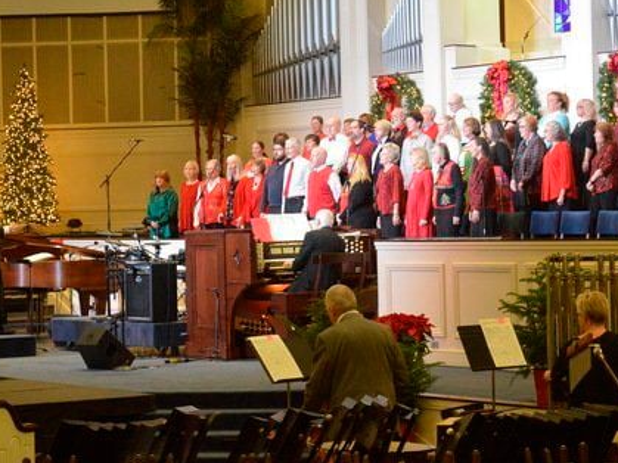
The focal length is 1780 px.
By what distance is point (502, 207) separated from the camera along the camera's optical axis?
1776cm

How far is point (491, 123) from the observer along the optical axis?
18.4m

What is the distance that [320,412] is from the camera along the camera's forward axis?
32.2ft

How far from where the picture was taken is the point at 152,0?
2564 centimetres

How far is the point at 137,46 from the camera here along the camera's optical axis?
2604cm

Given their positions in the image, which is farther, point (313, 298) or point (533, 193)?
point (533, 193)

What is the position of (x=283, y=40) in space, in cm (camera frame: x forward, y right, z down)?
(2435, -34, -261)

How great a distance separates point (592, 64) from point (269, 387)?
24.8ft

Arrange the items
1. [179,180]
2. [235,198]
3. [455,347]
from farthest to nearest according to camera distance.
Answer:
[179,180]
[235,198]
[455,347]

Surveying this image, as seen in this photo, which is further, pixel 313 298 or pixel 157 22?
pixel 157 22

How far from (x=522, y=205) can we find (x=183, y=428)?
1059cm

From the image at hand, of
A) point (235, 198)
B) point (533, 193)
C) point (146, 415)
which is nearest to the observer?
point (146, 415)

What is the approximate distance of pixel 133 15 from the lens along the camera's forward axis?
25864 millimetres

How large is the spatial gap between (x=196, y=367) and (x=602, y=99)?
20.5 feet

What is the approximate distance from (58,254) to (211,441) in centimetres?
679

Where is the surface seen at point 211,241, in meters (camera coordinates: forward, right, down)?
(15.31, -0.84, 0.08)

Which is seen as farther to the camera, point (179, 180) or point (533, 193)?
point (179, 180)

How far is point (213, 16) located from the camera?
24.9 meters

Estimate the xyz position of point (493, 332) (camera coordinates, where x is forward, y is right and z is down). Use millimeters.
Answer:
(10515, 1090, 597)

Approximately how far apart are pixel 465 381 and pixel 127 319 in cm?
383

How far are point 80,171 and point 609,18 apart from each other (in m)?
9.60

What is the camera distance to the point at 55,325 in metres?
16.8

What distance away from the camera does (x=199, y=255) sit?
50.8 ft
